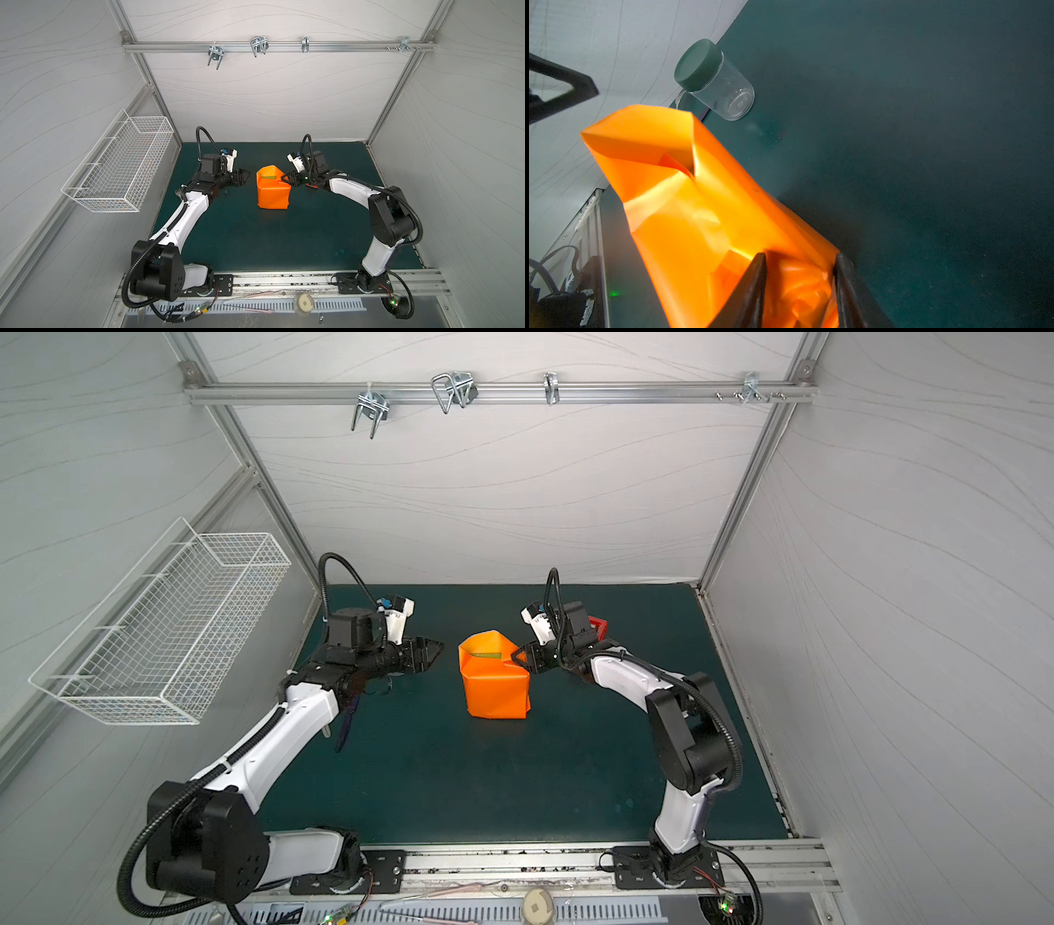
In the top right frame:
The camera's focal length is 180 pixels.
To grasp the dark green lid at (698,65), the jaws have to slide left.
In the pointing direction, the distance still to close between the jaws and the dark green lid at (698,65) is 24.2 cm.
